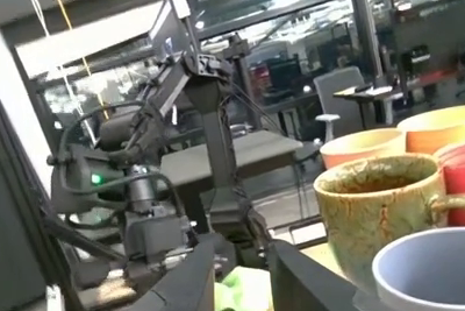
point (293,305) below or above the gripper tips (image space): Below
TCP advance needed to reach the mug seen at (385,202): 164 mm
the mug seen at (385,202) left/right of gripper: Right
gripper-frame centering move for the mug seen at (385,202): Right: 119 mm; down: 50 mm
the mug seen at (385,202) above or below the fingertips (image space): Above
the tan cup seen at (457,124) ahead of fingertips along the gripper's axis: 278 mm
